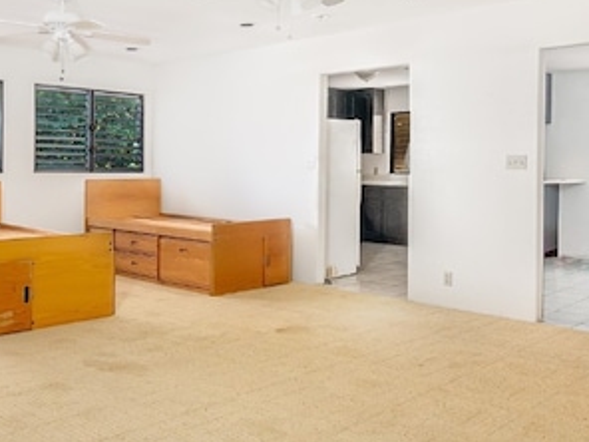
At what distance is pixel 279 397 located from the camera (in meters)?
3.81

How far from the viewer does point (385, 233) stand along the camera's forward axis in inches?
406

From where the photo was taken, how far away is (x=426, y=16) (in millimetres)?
6023

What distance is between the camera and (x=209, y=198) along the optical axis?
8029 mm

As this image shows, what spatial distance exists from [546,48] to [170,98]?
4504 mm

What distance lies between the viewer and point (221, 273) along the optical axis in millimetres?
6428

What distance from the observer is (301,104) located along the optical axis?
7.02 metres

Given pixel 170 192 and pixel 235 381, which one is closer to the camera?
pixel 235 381

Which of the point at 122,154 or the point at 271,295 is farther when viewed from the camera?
the point at 122,154

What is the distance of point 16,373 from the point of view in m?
4.06

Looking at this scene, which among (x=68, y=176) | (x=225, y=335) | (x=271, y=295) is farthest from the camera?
(x=68, y=176)

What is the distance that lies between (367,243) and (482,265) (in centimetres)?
443

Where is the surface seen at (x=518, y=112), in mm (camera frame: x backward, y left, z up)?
(-5598, -1716, 843)

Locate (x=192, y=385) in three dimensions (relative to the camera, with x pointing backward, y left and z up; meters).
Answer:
(-3.95, 0.56, -0.89)

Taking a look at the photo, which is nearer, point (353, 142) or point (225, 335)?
point (225, 335)

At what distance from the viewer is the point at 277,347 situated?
474 cm

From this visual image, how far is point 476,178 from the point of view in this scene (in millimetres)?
5859

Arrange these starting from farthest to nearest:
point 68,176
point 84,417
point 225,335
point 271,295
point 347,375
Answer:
point 68,176 > point 271,295 > point 225,335 > point 347,375 > point 84,417

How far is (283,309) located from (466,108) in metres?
2.21

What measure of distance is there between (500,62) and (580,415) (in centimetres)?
298

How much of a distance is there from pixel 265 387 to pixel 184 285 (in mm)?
2828

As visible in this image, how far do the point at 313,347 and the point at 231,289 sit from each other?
1.91 metres

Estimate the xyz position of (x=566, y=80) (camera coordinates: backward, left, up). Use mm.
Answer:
(-9015, -3353, 1751)
